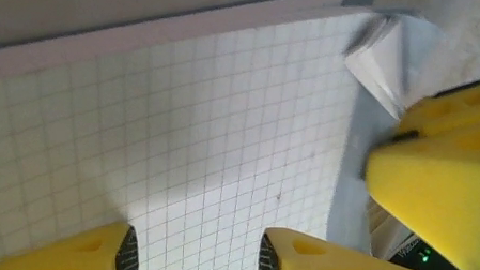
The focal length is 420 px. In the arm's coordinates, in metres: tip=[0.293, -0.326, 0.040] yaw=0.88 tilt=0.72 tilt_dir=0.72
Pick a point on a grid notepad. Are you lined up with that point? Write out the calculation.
Grid notepad: at (181, 132)
Where the gripper would land if lowered vertically: (144, 194)
Offset right in the picture ≈ 0.012 m
Offset up in the picture ≈ 0.014 m
Picture right, in the arm's axes = (cos(yaw), sin(yaw)) = (cos(0.88), sin(0.88)) = (0.637, 0.771)
Picture up, in the arm's axes = (-sin(yaw), cos(yaw)) = (-0.771, 0.637)
Move = offset right × picture right + offset up × picture up = 0.012 × (0.637, 0.771) + 0.014 × (-0.771, 0.637) = (-0.003, 0.018) m
New position = tip + move = (0.293, -0.326) + (-0.003, 0.018) = (0.290, -0.308) m
Length of the move = √((-0.003)² + 0.018²) = 0.018 m
Lined up (within 0.02 m)? 0.018 < 0.02, so yes
